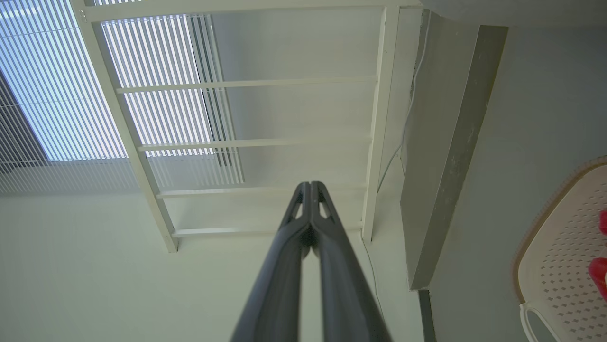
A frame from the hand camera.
**Question:** Which lies at a shorter distance from the camera: the basket at (555,266) or the spot at pixel (83,237)? Answer in a sentence.
**Answer:** Comparing the basket at (555,266) and the spot at pixel (83,237), the smaller distance from the camera belongs to the basket at (555,266).

**Question:** Between the basket at (555,266) and the spot at pixel (517,328), what's the distance? Measure in meters. Answer in a sentence.
**Answer:** The estimated distance from the spot at pixel (517,328) to the basket at (555,266) is 0.290 m.

**Question:** The spot at pixel (67,137) is how far from the spot at pixel (232,306)? Measure in meters. Answer in a sentence.
**Answer:** A string stretched from the spot at pixel (232,306) to the spot at pixel (67,137) would measure 1.116 m.

**Question:** Which is the far one, the spot at pixel (474,238) or the spot at pixel (517,328)? Answer in a sentence.
**Answer:** Between the spot at pixel (474,238) and the spot at pixel (517,328), the one lying at greater depth is the spot at pixel (474,238).

**Question:** From the camera, how far is the spot at pixel (232,306)? Measure in meters. Answer in a sentence.
**Answer:** The distance between the lens and the spot at pixel (232,306) is 0.940 m.

**Question:** Guess how far the spot at pixel (67,137) is from the lens. Measure in meters. Answer in a sentence.
**Answer:** From the lens, the spot at pixel (67,137) is about 1.063 m away.

**Question:** How much distance separates the camera from the spot at pixel (267,61)? Measure in meters. Answer in a sentence.
**Answer:** In camera coordinates, the spot at pixel (267,61) has a depth of 0.903 m.

